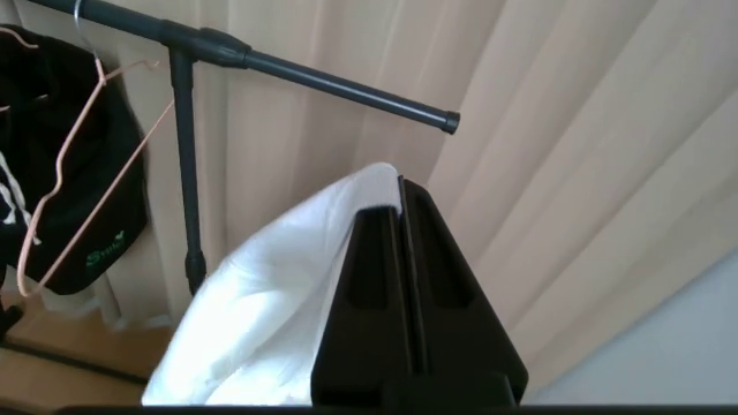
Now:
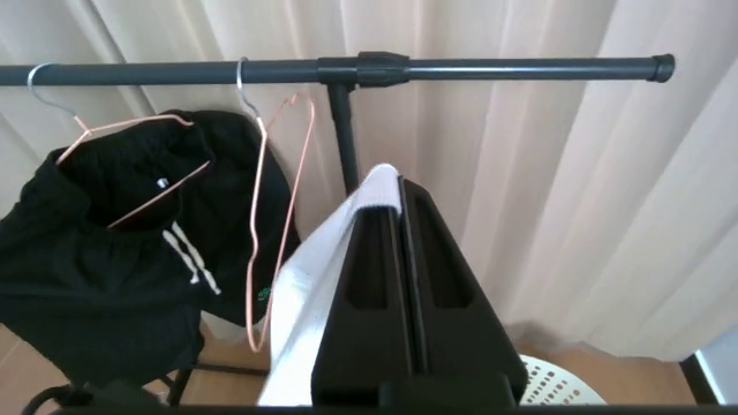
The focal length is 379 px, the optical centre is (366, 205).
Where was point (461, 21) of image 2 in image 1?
[349, 43]
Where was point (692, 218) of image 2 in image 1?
[518, 280]
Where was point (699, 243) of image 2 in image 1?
[521, 305]
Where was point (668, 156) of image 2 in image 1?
[503, 218]
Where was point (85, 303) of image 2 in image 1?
out of view
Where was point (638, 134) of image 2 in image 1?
[482, 192]
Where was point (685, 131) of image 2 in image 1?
[517, 200]
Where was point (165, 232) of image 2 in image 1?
out of view
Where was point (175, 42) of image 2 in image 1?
out of view
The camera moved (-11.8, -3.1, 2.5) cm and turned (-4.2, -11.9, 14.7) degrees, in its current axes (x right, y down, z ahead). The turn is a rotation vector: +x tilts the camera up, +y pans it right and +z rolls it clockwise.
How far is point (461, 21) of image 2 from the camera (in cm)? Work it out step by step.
Same point in image 1: (349, 43)
Lens distortion: small
Without the rotation = (349, 43) rotated by (4.2, 11.9, -14.7) degrees = (382, 9)
Disparity in x = 382 − 461 = -79 px
Pixels from centre = 382 − 366 = 16 px
Depth = (focal length × move right − pixels from centre × move ahead) / disparity = (379 × (-11.8) − 16 × 2.5) / (-79) = (-4472.2 − 40) / (-79) = -4512.2 / (-79) = 57.1 cm
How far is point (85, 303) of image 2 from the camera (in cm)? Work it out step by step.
Same point in image 1: out of view, so can't triangulate
Estimated depth ≈ 53.8 cm
